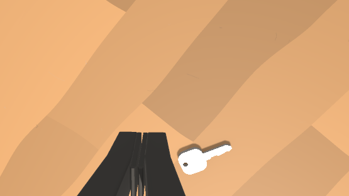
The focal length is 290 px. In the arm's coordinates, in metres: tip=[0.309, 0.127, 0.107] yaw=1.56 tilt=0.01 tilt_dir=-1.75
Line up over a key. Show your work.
Key: at (199, 157)
Where the gripper would land: (152, 89)
Error right in the image ≈ 0.037 m
Error up in the image ≈ -0.057 m
Image right, in the arm's axes = (cos(yaw), sin(yaw)) = (cos(1.56), sin(1.56)) = (0.011, 1.000)
Image up, in the arm's axes = (-sin(yaw), cos(yaw)) = (-1.000, 0.011)
Move = error right * image right + error up * image up = 0.037 * (0.011, 1.000) + (-0.057) * (-1.000, 0.011) = (0.057, 0.036) m
New position = tip + move = (0.309, 0.127) + (0.057, 0.036) = (0.366, 0.163) m
Length of the move = sqrt(0.057^2 + 0.036^2) = 0.067 m
Already lined up (within 0.02 m)? 0.067 >= 0.02, so no
